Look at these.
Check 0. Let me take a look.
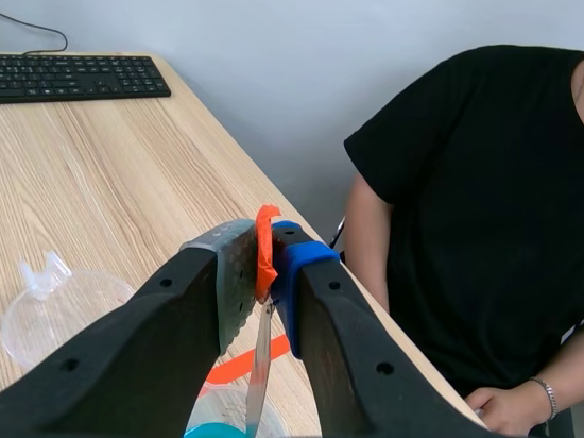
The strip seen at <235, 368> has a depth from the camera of 0.416 m.
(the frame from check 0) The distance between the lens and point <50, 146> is 0.573 m.
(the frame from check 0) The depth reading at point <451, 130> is 0.633 m.
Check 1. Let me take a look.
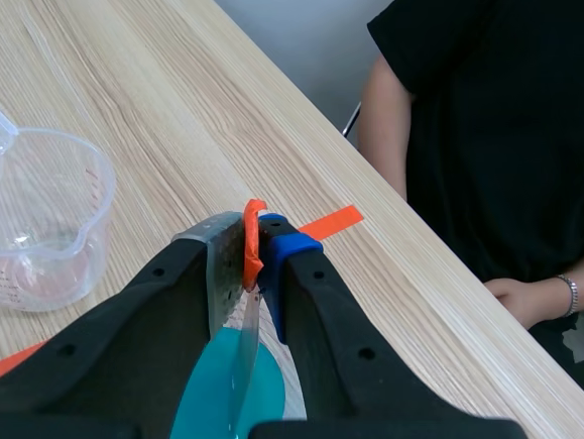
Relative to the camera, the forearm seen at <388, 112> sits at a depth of 0.607 m.
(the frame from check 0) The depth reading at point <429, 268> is 0.656 m.
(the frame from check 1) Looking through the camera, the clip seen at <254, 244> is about 0.115 m away.
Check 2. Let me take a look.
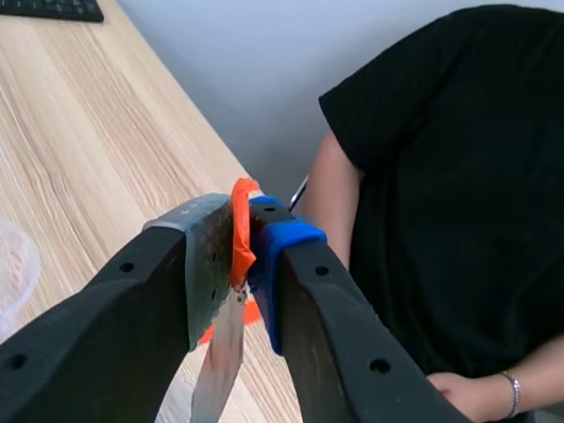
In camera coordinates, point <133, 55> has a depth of 0.673 m.
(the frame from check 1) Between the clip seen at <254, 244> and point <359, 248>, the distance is 0.272 m.
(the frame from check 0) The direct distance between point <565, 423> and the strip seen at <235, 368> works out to 1.310 m.
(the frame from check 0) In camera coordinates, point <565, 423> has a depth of 1.233 m.
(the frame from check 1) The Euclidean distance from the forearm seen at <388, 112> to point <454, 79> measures 0.101 m.
